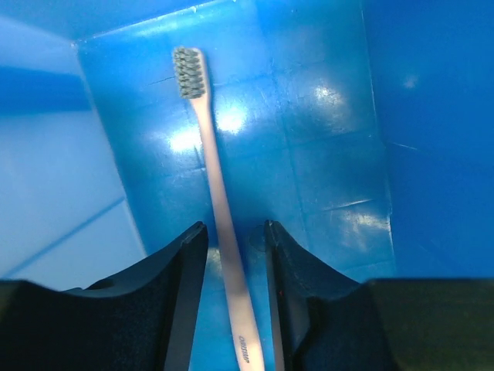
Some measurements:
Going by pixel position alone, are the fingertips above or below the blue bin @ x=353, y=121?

Below

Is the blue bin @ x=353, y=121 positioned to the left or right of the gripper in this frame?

Right

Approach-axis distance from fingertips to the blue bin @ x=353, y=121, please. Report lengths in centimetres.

About 2.7cm

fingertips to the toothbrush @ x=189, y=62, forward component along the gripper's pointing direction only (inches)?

About 1.7in

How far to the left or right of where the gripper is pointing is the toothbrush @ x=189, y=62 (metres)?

Left 0.018m

